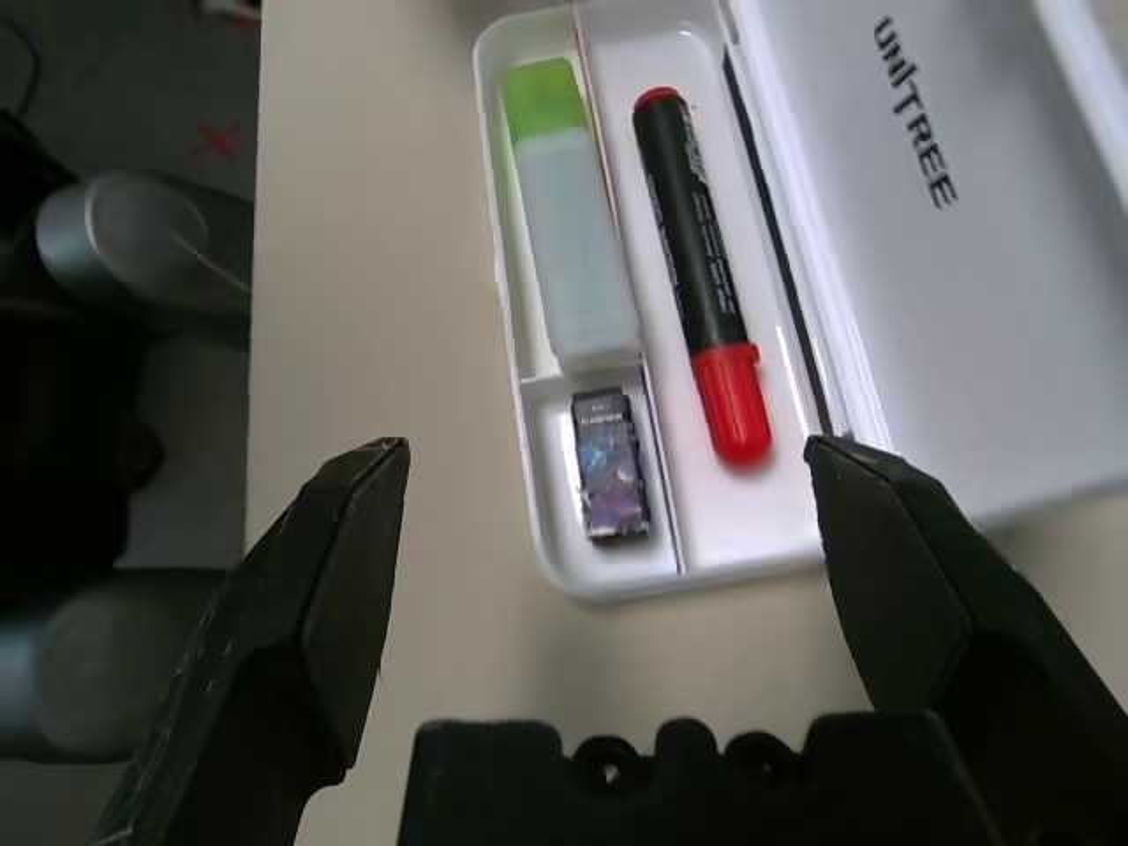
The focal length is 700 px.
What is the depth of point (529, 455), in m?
0.20
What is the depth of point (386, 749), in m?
0.18
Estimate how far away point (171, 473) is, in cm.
104.9
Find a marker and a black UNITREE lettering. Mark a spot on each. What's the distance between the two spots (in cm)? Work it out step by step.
Marker: pixel (723, 353), depth ~ 19.1 cm
Black UNITREE lettering: pixel (903, 69), depth ~ 16.7 cm
Gap in the image plane ~ 7.6 cm
Depth gap = 19.1 - 16.7 = 2.4 cm
Total distance = sqrt(gap in the image plane**2 + depth gap**2) = sqrt(7.6**2 + 2.4**2) = 8.0 cm
